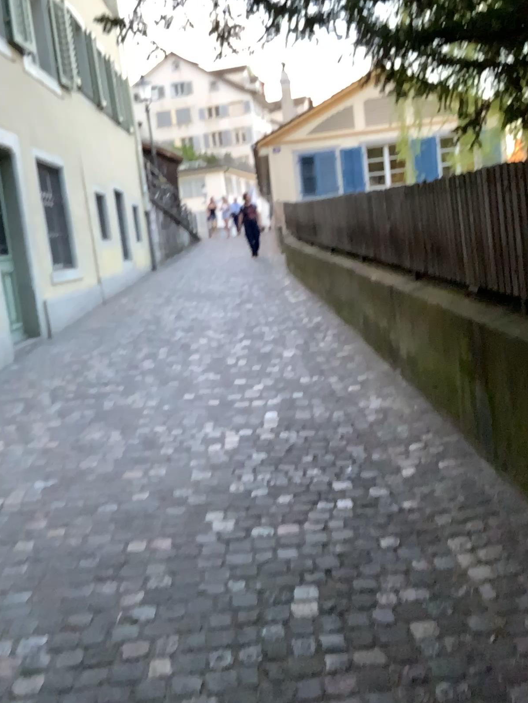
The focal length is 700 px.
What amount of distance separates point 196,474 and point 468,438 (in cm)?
146

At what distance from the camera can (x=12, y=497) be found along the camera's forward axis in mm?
3691

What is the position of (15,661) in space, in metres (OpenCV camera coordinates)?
(-0.81, 1.01, 2.34)

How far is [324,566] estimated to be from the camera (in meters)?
2.78

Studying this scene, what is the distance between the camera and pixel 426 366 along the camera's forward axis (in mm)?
4394

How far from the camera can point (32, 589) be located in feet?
9.11

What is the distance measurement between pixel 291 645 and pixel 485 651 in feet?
1.99

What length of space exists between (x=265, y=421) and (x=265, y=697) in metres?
2.55

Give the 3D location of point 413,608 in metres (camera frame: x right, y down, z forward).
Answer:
(0.52, 0.89, 2.46)

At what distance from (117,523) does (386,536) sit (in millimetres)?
1234

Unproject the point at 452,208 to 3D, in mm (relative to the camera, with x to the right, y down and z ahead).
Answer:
(1015, -769, 3751)

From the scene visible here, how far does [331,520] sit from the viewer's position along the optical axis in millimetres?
3169

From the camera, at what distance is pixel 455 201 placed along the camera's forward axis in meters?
3.68

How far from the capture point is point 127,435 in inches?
178

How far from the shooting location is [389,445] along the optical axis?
399 cm

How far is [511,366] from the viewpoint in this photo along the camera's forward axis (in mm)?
2941

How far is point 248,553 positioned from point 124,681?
0.84 m
